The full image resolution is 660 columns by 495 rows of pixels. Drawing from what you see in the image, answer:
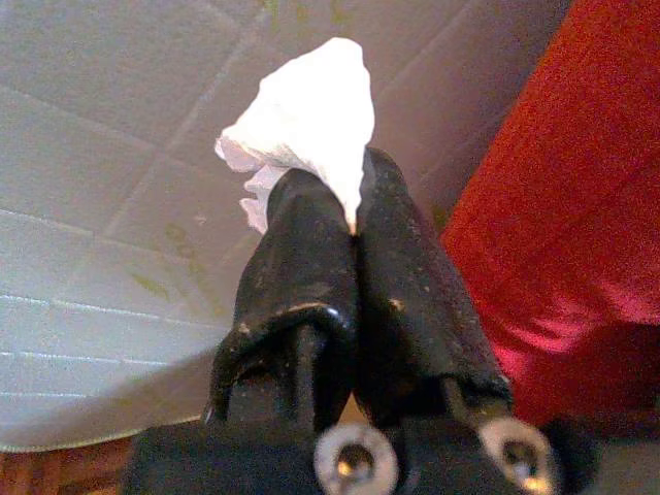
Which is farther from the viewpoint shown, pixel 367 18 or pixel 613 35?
pixel 367 18

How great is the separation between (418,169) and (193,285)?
23.7 cm

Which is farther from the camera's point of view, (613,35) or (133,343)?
(133,343)

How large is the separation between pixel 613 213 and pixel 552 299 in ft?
0.296

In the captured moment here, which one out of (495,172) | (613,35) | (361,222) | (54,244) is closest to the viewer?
(361,222)

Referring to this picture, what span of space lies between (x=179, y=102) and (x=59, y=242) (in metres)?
0.163

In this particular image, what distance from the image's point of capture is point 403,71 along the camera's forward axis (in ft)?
0.899

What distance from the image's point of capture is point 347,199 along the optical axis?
0.068 m

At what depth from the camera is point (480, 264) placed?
0.304m

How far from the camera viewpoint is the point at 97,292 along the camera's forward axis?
1.255ft

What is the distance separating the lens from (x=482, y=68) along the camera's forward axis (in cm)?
28.2

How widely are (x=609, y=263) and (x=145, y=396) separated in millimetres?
574

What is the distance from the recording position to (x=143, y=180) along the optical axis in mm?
296

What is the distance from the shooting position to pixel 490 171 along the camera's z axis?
27.1cm

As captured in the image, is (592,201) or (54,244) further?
(54,244)

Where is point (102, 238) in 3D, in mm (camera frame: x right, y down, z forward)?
(-178, -6, 332)

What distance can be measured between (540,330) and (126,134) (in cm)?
32.8

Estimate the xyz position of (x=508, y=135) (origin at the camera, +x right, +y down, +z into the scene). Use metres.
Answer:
(0.110, -0.066, 0.248)

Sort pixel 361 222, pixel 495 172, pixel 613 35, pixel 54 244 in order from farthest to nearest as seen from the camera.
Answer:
pixel 54 244
pixel 495 172
pixel 613 35
pixel 361 222

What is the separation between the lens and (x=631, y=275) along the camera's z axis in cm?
23.4

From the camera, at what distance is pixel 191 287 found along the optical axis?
0.407 meters

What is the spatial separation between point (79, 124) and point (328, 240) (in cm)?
25.7

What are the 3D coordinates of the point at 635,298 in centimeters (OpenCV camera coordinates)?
(19.1, 3.2, 25.3)
